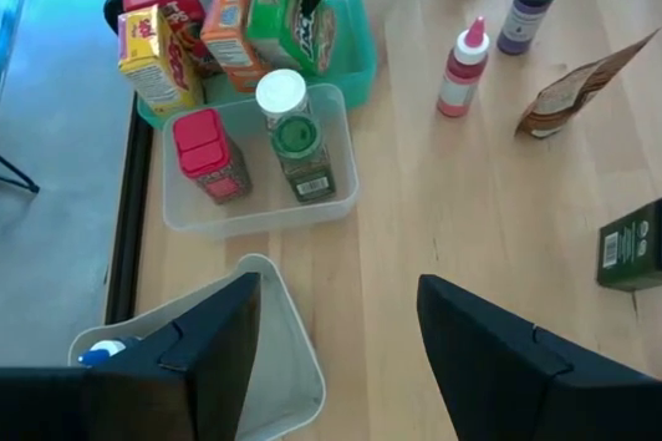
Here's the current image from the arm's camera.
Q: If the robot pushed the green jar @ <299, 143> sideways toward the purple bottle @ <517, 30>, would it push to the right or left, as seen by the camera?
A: right
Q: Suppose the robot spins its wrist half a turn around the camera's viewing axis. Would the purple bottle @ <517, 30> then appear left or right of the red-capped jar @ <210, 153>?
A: left
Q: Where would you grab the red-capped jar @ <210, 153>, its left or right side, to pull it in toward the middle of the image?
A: right
